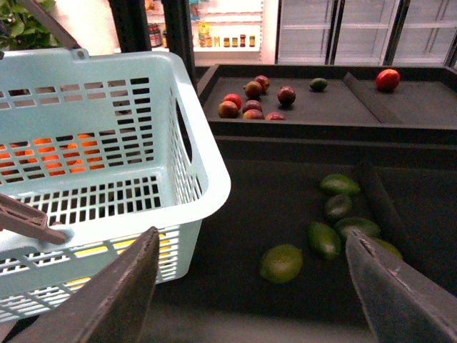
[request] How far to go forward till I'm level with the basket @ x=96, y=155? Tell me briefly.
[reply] Looks like 32.4 centimeters.
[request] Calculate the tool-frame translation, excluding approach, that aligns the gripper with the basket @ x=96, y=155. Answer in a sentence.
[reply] It's 21.7 centimeters to the left and 12.6 centimeters down in the gripper's frame.
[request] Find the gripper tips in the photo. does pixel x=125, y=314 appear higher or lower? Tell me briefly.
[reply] In the photo, pixel x=125, y=314 appears lower than the gripper tips.
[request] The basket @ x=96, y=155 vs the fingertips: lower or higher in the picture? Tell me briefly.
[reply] In the picture, the basket @ x=96, y=155 appears higher than the fingertips.
